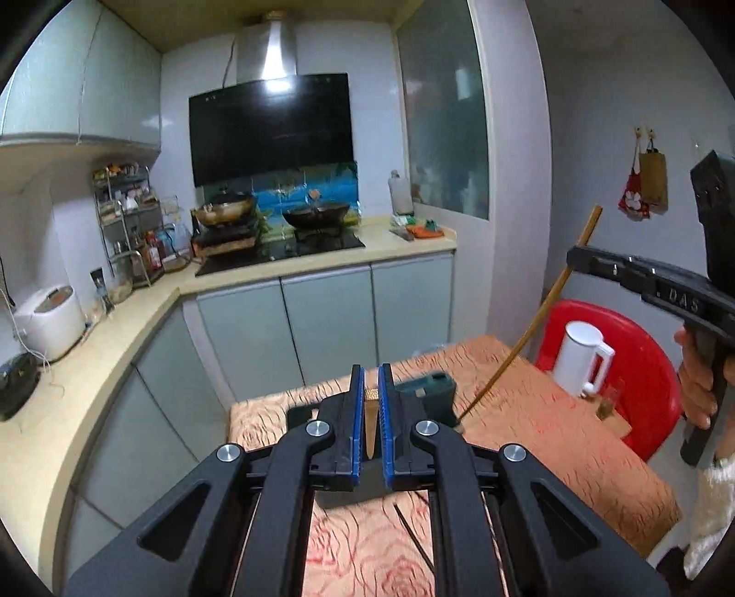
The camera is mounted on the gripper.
By my estimate, the spot at x=157, y=273 is 108 cm from the camera.
The depth of the spot at x=254, y=394 is 126 cm.
The 3D distance between the spot at x=197, y=397 and the spot at x=590, y=284 comes to 263 cm.
Checking the spot at x=197, y=397 against the spot at x=528, y=416, the one with less depth is the spot at x=528, y=416.
The spot at x=590, y=284 sits 173 cm from the camera.
